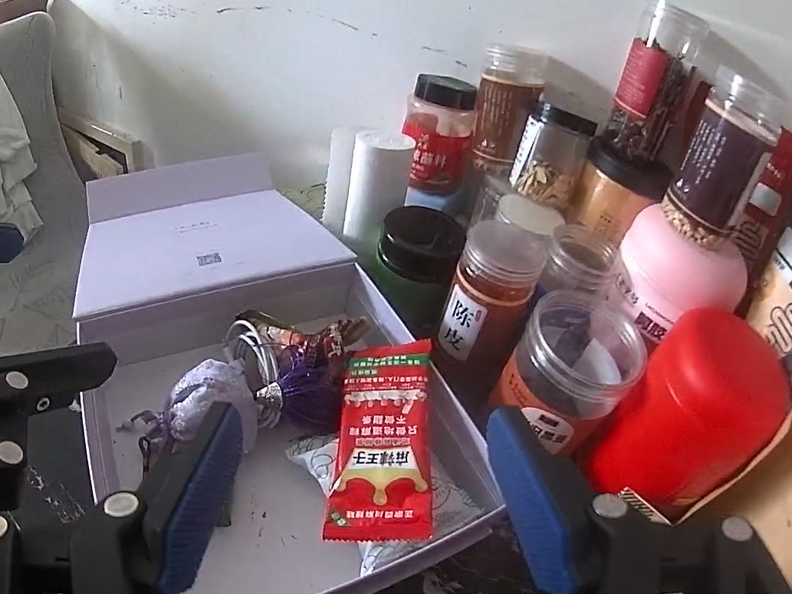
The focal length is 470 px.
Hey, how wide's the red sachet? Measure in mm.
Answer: about 58mm
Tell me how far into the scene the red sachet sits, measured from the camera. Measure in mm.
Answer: about 274mm
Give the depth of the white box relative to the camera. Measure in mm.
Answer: about 237mm
